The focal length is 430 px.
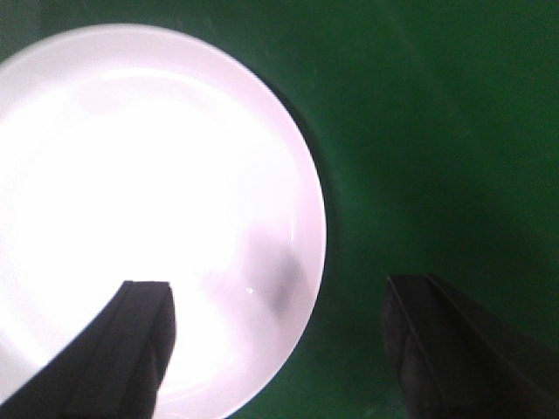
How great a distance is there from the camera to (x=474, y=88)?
196 mm

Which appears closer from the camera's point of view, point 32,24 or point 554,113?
point 554,113

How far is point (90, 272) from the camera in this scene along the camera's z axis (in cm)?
20.8

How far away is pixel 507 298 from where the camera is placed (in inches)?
7.63

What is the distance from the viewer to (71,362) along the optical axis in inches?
3.11

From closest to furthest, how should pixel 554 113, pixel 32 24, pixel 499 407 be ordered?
1. pixel 499 407
2. pixel 554 113
3. pixel 32 24

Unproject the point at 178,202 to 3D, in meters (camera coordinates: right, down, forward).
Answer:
(-0.047, 0.004, 0.205)

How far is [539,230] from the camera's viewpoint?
19.3 centimetres

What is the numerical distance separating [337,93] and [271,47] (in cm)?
3.8

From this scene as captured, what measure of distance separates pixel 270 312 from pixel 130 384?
0.413 feet

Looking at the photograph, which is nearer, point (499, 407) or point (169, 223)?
point (499, 407)

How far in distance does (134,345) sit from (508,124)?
181mm

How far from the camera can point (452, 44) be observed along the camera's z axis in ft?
0.649

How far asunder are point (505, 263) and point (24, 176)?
227 millimetres

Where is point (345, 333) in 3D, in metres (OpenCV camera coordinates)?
(0.031, 0.064, 0.200)

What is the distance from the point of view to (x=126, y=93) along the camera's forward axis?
20.4 centimetres

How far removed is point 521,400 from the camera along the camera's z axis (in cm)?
6.5

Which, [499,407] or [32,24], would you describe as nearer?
[499,407]

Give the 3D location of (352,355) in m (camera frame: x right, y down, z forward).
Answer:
(0.034, 0.074, 0.199)

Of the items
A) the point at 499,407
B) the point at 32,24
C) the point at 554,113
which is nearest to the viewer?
the point at 499,407

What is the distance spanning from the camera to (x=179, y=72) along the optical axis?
0.197m

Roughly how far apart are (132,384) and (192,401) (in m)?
0.139

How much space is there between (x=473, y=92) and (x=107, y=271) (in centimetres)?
18.9
